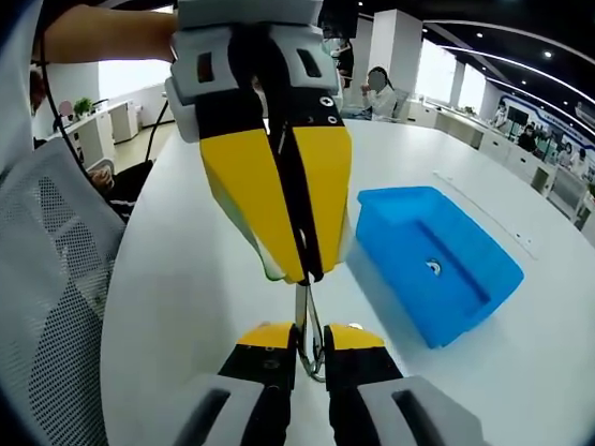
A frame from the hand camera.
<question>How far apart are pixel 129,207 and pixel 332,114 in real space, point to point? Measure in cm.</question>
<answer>77.8 cm</answer>
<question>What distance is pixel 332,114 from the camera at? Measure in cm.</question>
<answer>7.6 cm</answer>
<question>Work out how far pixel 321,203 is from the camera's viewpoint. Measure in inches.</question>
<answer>2.7 in</answer>
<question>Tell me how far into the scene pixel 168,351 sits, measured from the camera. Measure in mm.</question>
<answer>132 mm</answer>
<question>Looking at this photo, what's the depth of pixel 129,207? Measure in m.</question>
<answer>0.602 m</answer>
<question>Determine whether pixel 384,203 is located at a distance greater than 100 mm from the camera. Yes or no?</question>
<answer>Yes</answer>
